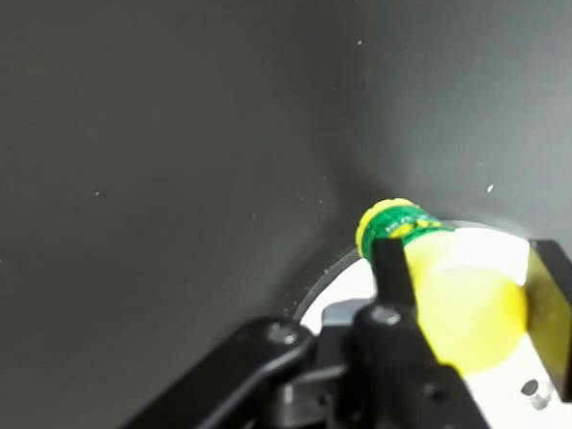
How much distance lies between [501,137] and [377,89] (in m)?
0.057

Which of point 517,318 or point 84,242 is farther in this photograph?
point 84,242

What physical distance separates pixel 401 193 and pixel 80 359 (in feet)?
0.494

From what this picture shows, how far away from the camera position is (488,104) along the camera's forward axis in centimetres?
28.8

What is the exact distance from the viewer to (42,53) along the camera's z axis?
0.280 m

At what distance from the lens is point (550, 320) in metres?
0.146

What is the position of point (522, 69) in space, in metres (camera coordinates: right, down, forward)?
(0.097, -0.060, 0.285)

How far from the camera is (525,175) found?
293 millimetres

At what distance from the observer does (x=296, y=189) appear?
292mm

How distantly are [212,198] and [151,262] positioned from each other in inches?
1.44

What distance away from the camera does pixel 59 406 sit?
1.008 ft

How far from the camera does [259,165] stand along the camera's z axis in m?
0.290

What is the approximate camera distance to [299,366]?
0.377ft

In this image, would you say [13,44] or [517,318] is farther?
[13,44]

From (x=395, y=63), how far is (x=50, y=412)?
204 mm

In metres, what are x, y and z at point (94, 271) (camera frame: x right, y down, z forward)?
(-0.078, 0.023, 0.297)

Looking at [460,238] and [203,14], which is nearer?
[460,238]

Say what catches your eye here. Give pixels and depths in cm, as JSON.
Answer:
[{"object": "yellow-green stick", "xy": [468, 317], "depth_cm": 15.9}]
